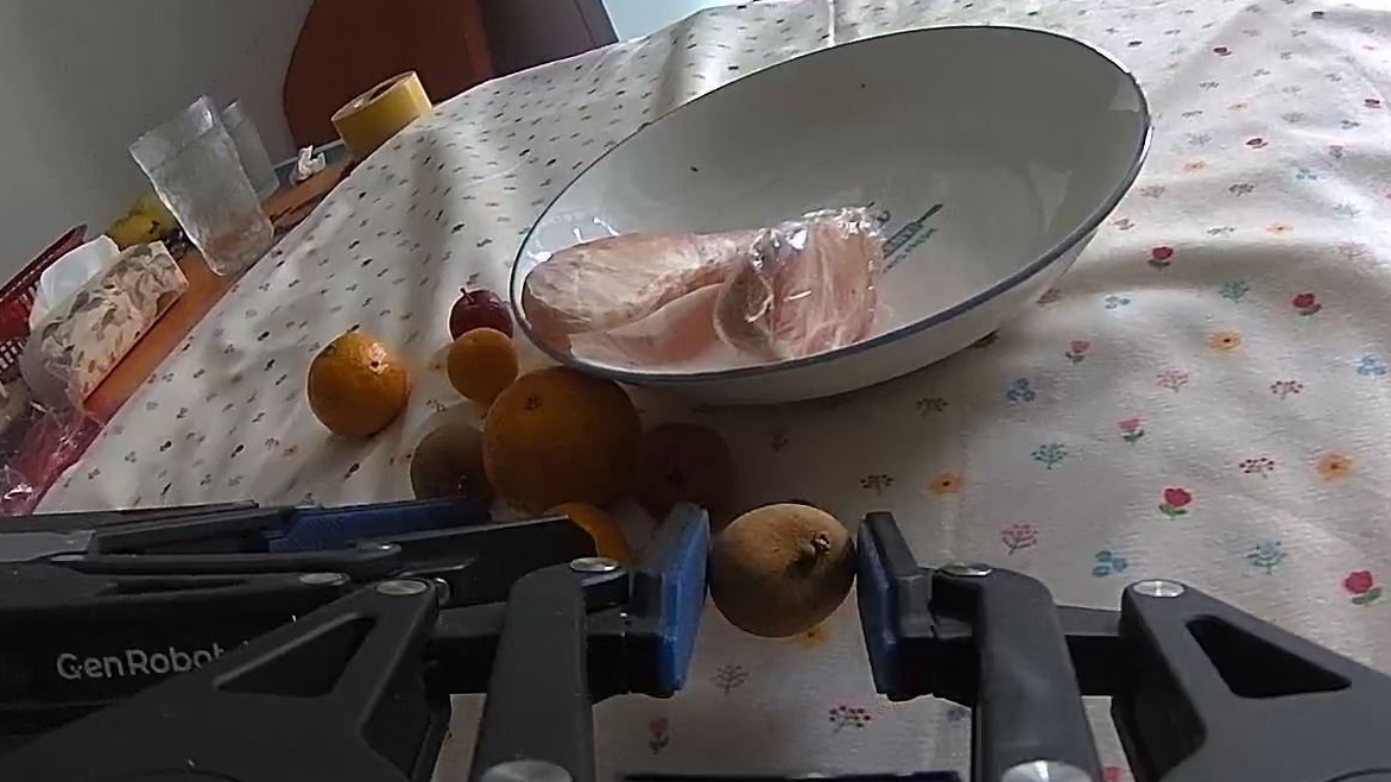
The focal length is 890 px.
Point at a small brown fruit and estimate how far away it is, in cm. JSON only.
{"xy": [785, 559], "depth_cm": 12.2}
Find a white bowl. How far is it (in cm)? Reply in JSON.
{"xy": [990, 145], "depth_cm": 30.1}
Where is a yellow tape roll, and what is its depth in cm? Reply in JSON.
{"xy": [370, 119], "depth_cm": 63.2}
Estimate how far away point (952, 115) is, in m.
0.319
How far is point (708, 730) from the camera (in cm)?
16.4
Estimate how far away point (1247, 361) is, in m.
0.196
